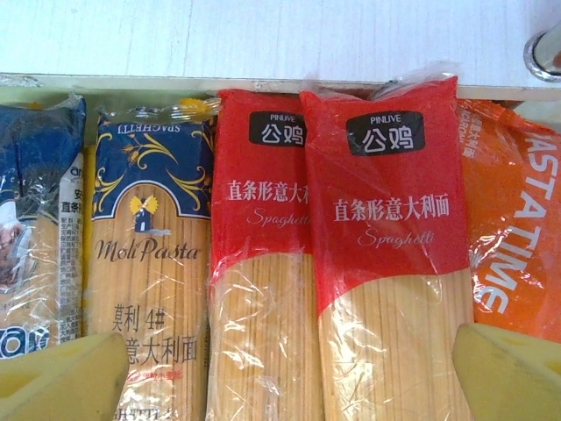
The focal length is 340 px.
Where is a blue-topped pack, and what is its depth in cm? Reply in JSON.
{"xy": [153, 246], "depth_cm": 19.9}
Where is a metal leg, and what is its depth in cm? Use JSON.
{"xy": [548, 53], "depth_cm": 18.6}
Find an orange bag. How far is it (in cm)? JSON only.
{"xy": [513, 228], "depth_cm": 18.7}
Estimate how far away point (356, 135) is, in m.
0.175
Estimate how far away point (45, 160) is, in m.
0.211
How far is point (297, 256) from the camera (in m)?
0.197
